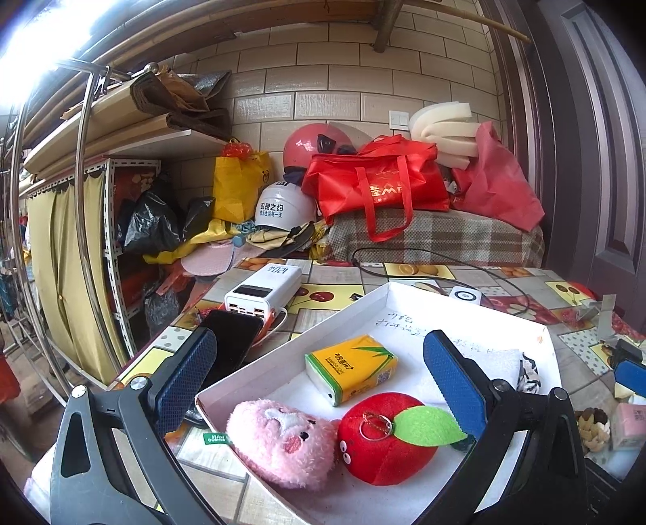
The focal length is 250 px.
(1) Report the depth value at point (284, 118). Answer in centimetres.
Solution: 89.4
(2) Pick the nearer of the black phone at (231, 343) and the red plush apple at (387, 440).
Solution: red plush apple
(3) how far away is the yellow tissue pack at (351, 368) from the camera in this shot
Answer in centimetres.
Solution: 19.7
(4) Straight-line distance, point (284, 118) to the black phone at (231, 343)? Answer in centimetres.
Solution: 94.8
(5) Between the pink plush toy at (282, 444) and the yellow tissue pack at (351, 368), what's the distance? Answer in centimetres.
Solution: 10.0
